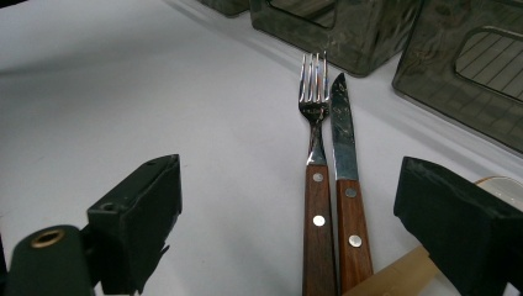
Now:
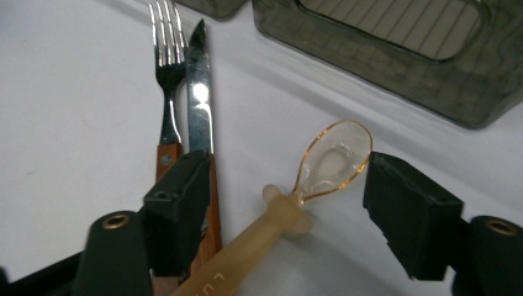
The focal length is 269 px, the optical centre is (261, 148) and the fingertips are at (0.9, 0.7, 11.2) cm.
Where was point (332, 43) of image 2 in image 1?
[470, 108]
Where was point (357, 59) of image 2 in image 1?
[497, 125]
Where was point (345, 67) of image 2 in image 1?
[485, 131]
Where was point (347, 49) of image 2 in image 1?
[488, 115]
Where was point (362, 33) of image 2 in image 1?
[520, 102]
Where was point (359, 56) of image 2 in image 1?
[500, 122]
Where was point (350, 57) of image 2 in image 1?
[490, 122]
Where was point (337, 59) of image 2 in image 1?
[476, 123]
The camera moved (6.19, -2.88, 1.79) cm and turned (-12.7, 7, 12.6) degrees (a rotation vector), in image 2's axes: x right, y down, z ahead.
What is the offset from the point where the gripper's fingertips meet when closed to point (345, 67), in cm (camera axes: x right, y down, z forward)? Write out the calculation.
Match in image 1: (485, 131)
Lens distortion: small
With the camera's turn undone = (485, 131) rotated by (12.7, -7, -12.6) degrees = (430, 29)
Parallax in x = 430 − 345 = 85 px
Pixels from centre = 430 − 261 = 169 px
Depth = (focal length × move right − pixels from centre × move ahead) / parallax = (269 × 6.19 − 169 × 1.79) / 85 = (1665.11 − 302.51) / 85 = 1362.6 / 85 = 16.0 cm
Right of the camera = (x − centre x) × depth / focal length = (345 − 261) × 16.0 / 269 = 5.0 cm
Down from the camera = (y − centre y) × depth / focal length = (67 − 148) × 16.0 / 269 = -4.8 cm
Offset = (right, down, depth) − fingertips = (5.0, -4.8, 16.0) − (0.9, 0.7, 11.2) = (4.1, -5.5, 4.8) cm
Between the fingers? no
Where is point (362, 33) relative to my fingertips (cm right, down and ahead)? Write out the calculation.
Match in image 1: (520, 102)
Lens distortion: small
With the camera's turn undone = (520, 102) rotated by (12.7, -7, -12.6) degrees = (460, -7)
Parallax in x = 460 − 362 = 98 px
Pixels from centre = 460 − 261 = 199 px
Depth = (focal length × move right − pixels from centre × move ahead) / parallax = (269 × 6.19 − 199 × 1.79) / 98 = (1665.11 − 356.21) / 98 = 1308.9 / 98 = 13.4 cm
Right of the camera = (x − centre x) × depth / focal length = (362 − 261) × 13.4 / 269 = 5.0 cm
Down from the camera = (y − centre y) × depth / focal length = (33 − 148) × 13.4 / 269 = -5.7 cm
Offset = (right, down, depth) − fingertips = (5.0, -5.7, 13.4) − (0.9, 0.7, 11.2) = (4.1, -6.4, 2.2) cm
Between the fingers? no
